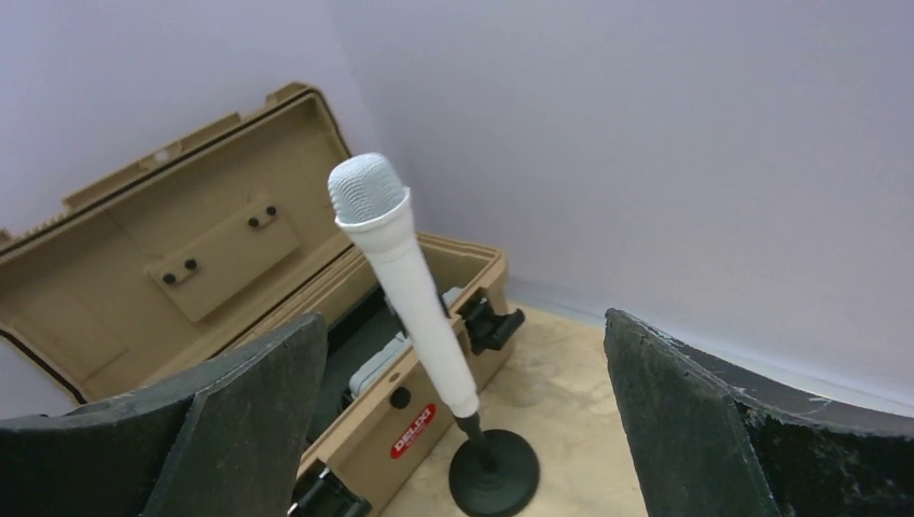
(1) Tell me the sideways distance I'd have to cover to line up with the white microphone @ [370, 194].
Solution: left 5.5 cm
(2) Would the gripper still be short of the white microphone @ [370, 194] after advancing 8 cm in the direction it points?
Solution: yes
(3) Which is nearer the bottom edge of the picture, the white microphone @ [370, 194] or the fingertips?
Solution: the fingertips
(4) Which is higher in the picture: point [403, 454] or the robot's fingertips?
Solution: the robot's fingertips
